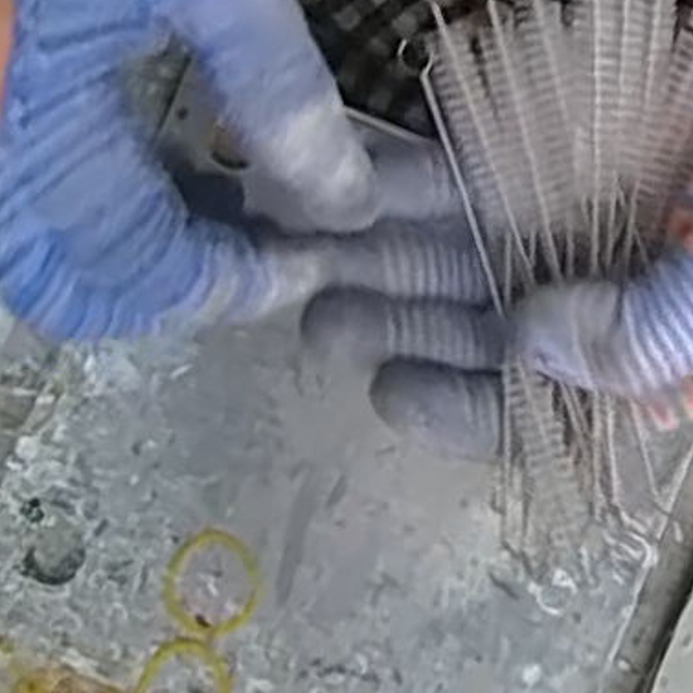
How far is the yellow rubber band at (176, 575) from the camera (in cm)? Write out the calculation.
Opposite edges: (212, 527), (213, 643)
True size ≈ 3.5 cm
Apparent size = √((213 - 212)² + (643 - 527)²) = 116 px
Focal length ≈ 1220 px
Depth = focal length · true size / apparent size = 1220 · 3.5 / 116 = 36.8 cm
